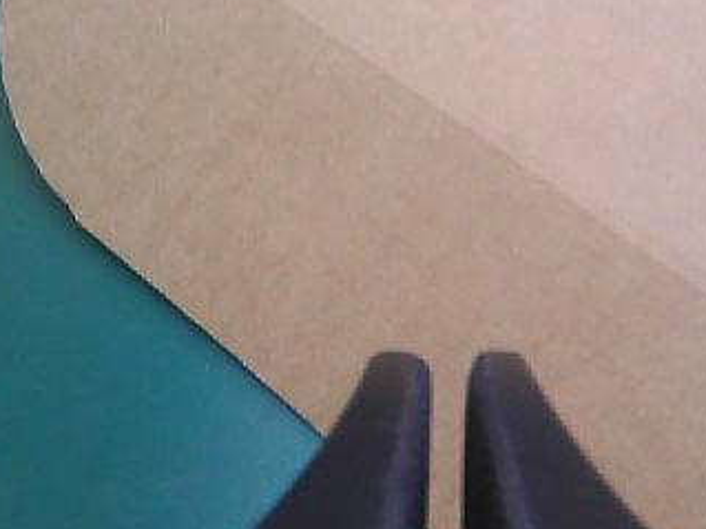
Prompt: Distance, point (523, 472) to point (554, 514)? [inches] Answer in a sentence.
Response: The distance is about 0.3 inches.

Prompt: Distance, point (12, 492) to point (501, 514)? [inches] Answer in a sentence.
Response: The distance is about 10.8 inches.

Prompt: Distance, point (388, 501) to point (401, 450)? [inches] Answer in a sentence.
Response: The distance is about 0.3 inches.

Prompt: how about point (523, 472), is it farther than 2.1 inches from the camera
Response: yes

Prompt: I'm checking: point (554, 514) further than 7 inches from the camera?
Response: no

Prompt: is point (401, 450) further away than 3 inches from cam
Response: yes

Prompt: Point (523, 379) or point (501, 514): which one is farther away from the camera? Answer in a sentence.
Response: The farther one is point (523, 379).

